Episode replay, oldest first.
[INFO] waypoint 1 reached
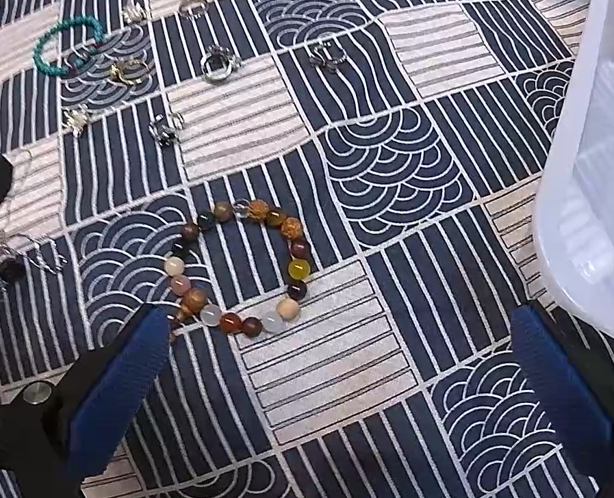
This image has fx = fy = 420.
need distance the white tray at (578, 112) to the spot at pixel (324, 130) 139 mm.
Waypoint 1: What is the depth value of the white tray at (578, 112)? 166 mm.
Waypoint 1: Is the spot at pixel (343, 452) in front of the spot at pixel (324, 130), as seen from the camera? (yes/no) Yes.
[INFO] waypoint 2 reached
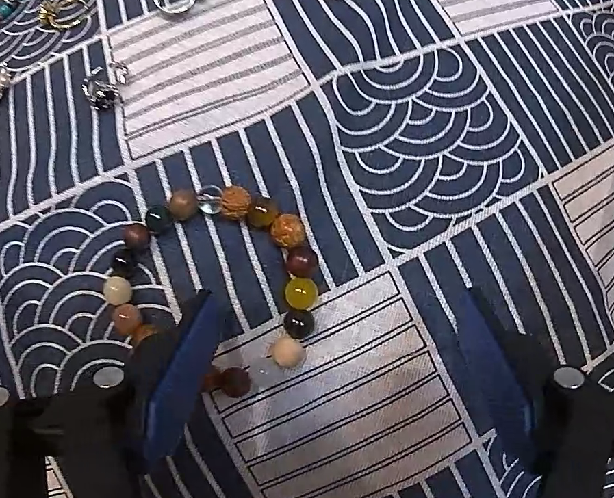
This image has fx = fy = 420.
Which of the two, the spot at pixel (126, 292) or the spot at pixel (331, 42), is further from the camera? The spot at pixel (331, 42).
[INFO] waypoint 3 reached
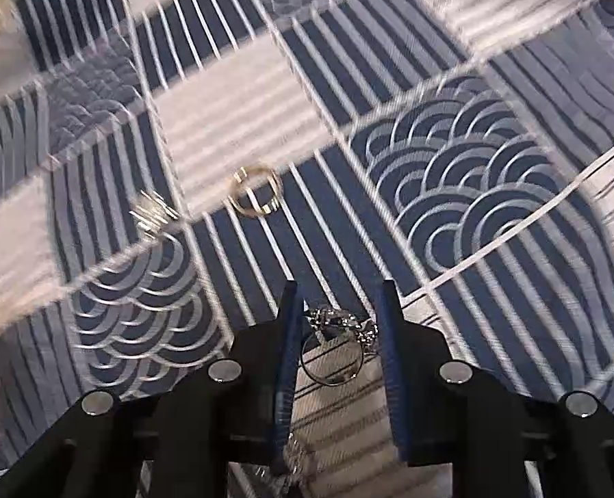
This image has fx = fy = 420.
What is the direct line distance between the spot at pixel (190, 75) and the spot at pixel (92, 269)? 109 mm.
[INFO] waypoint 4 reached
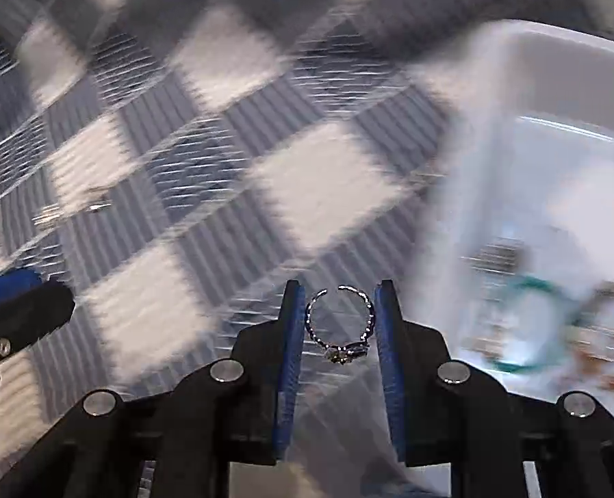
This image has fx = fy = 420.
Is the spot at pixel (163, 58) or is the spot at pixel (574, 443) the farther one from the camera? The spot at pixel (163, 58).
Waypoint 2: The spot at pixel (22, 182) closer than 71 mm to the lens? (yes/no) No.
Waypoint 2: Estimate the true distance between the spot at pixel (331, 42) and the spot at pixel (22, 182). 142 mm.
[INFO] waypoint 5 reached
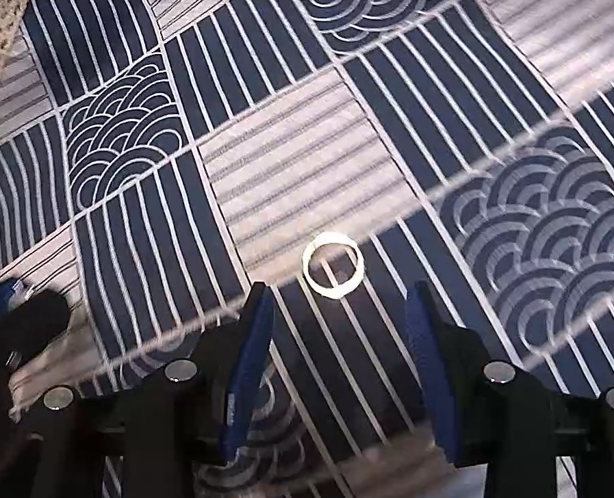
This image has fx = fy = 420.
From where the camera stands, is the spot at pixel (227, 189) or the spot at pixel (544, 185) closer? The spot at pixel (544, 185).
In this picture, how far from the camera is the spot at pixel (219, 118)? 181 mm.
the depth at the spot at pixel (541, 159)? 144 mm.
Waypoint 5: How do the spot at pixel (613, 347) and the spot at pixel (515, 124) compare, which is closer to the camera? The spot at pixel (613, 347).
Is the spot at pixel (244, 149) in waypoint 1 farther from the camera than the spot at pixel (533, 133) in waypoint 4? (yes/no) No.
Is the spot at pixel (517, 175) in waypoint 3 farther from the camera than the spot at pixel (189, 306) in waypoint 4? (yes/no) No.
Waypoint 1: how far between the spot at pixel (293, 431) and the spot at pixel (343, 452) 26 mm.
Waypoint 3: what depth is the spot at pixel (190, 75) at 197 mm.
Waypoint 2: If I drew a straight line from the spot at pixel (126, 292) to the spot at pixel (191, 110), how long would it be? 71 mm.
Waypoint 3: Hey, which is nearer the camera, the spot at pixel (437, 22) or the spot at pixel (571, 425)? The spot at pixel (571, 425).
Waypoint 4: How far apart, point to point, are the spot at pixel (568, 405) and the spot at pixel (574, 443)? 10 mm.
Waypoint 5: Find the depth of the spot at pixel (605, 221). 133 mm.
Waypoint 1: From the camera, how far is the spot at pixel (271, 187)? 222 mm.
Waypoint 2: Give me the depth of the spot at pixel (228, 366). 134 mm.
